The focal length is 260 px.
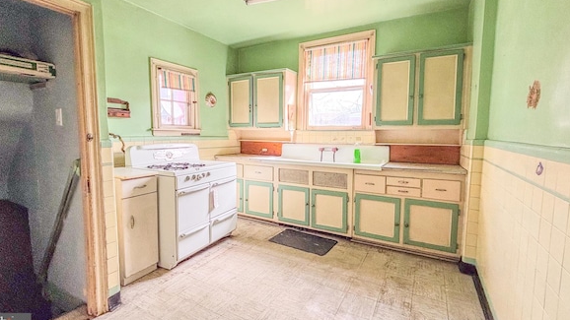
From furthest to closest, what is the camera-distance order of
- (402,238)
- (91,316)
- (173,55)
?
1. (173,55)
2. (402,238)
3. (91,316)

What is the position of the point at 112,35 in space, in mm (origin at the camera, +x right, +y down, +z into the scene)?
(-1758, -1275, 2620)

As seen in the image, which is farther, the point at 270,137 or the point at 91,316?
the point at 270,137

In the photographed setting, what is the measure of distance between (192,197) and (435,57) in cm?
284

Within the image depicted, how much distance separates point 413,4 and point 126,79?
126 inches

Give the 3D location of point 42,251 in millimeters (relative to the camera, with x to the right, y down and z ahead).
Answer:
(-2093, 792, 2267)

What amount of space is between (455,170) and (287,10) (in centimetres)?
243

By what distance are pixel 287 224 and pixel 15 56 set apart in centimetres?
292

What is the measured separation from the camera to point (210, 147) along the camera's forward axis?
379 cm

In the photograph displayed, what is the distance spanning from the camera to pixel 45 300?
7.11 feet

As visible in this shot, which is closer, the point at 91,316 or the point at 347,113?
the point at 91,316

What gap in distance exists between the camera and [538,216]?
45.7 inches

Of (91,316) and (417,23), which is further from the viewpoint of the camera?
(417,23)

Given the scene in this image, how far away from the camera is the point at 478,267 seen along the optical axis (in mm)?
2188

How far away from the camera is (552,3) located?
1153 millimetres

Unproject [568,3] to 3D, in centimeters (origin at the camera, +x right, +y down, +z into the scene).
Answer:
(118, -65, 103)

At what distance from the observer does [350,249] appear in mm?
2801

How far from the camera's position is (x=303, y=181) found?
10.4 feet

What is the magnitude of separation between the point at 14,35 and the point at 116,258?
1.88m

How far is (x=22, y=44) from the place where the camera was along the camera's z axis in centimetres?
199

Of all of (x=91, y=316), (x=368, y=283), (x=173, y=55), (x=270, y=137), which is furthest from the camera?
(x=270, y=137)

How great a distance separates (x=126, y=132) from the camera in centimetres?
282

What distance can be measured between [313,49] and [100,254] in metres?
3.30
